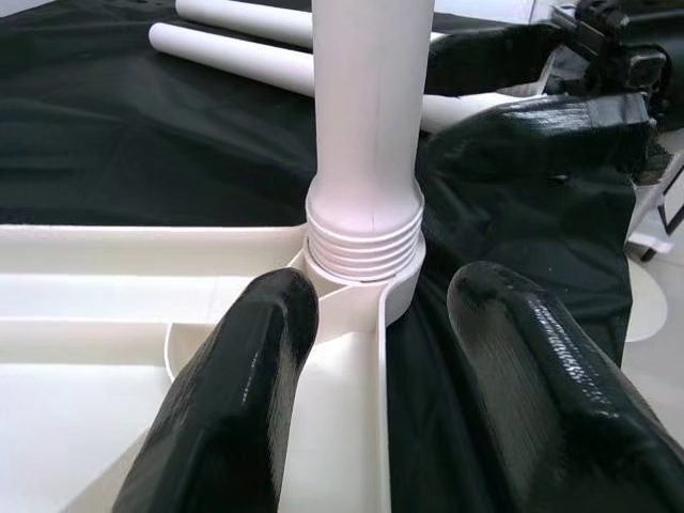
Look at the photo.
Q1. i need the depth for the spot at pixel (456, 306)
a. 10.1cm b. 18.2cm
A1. a. 10.1cm

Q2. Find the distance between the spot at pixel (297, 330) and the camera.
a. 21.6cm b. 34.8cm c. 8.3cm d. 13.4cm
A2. c. 8.3cm

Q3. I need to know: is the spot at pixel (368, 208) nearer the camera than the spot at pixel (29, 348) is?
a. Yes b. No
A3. a. Yes

